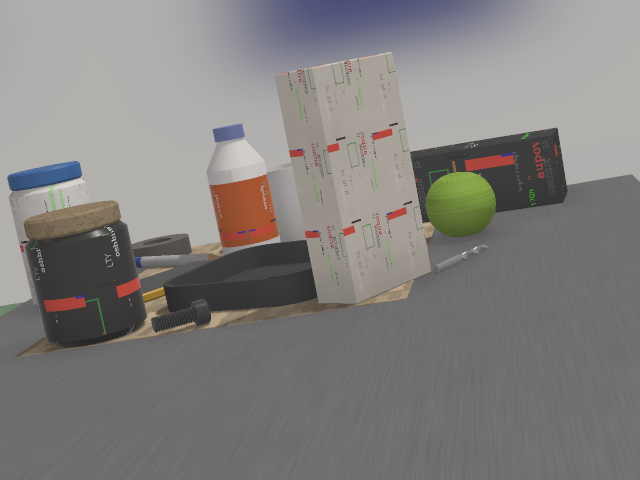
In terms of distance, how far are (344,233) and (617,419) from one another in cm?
34.6

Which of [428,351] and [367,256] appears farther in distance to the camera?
[367,256]

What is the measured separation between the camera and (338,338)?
73.1 cm

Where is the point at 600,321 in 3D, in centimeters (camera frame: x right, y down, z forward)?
(16.1, 4.7, 65.3)

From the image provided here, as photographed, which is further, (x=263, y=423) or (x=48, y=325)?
(x=48, y=325)

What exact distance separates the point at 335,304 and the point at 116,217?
182 millimetres

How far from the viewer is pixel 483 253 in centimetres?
91.9

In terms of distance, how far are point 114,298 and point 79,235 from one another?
0.178ft

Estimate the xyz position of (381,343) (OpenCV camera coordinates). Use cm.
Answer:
(3.8, 6.4, 69.8)

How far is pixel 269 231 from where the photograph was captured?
3.649 feet

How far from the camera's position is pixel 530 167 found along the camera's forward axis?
3.571 feet

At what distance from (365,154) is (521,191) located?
1.024 ft

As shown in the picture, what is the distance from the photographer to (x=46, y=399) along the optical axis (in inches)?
28.34

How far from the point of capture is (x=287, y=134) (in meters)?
0.823

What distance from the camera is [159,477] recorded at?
53.2 centimetres

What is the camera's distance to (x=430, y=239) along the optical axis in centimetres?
102.9

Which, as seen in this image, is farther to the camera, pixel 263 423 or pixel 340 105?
pixel 340 105
